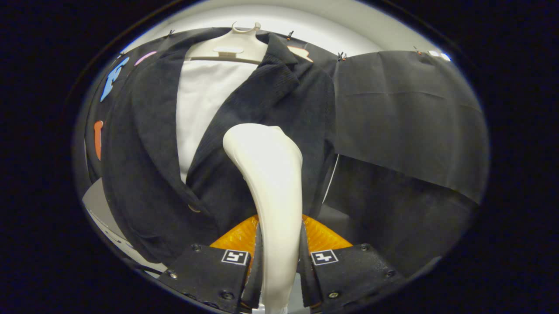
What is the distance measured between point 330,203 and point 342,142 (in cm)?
47.2

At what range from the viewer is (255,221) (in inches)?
4.46

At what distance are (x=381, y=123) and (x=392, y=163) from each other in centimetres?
19.9

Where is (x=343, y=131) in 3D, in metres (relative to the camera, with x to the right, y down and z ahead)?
(0.301, -0.160, 0.657)

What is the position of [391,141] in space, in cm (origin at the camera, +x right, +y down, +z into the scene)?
(42.5, -7.7, 42.8)

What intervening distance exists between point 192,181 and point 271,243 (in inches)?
4.13

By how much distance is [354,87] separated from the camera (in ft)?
1.880

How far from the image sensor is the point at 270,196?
0.357 ft

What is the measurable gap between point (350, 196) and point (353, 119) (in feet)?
1.605

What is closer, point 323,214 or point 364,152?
point 364,152

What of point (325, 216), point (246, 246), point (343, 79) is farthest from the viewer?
point (325, 216)

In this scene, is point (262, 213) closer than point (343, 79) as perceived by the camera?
Yes

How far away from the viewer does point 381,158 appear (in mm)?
469

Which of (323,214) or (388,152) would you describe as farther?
(323,214)

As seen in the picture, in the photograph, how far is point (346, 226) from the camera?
2.294 feet

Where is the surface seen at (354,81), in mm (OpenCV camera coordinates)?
(376, -469, 567)

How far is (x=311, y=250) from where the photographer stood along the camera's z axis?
73 mm

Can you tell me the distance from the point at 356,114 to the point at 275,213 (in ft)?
2.177

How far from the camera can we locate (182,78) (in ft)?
0.360

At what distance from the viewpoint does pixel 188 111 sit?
12.1 cm

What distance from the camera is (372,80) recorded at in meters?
0.467

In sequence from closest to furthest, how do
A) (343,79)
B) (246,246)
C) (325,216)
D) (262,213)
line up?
(246,246) < (262,213) < (343,79) < (325,216)

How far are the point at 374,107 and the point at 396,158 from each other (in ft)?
0.903
